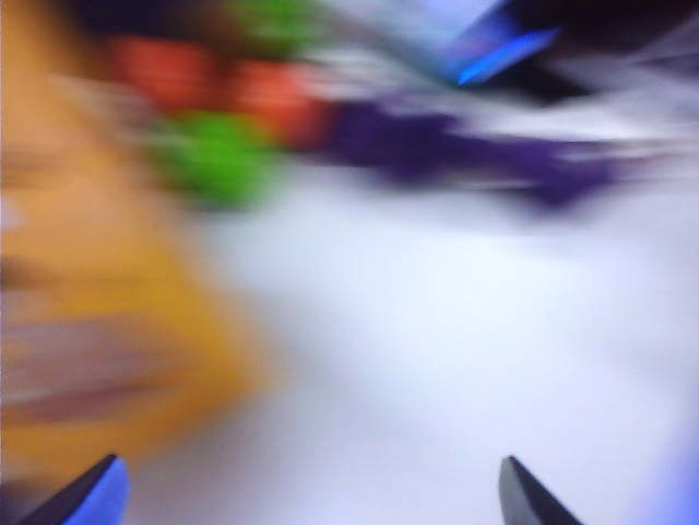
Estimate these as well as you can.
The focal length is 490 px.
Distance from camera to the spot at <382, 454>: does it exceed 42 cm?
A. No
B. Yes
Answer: A. No
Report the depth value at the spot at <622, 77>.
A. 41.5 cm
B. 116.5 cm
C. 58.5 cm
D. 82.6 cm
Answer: A. 41.5 cm
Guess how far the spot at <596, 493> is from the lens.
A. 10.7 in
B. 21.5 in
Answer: A. 10.7 in
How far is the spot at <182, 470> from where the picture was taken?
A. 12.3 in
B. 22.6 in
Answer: A. 12.3 in
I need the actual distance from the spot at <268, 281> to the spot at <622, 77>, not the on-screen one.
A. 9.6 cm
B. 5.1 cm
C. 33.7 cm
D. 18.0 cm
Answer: C. 33.7 cm
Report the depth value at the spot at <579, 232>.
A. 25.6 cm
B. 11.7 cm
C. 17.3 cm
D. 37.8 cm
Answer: D. 37.8 cm
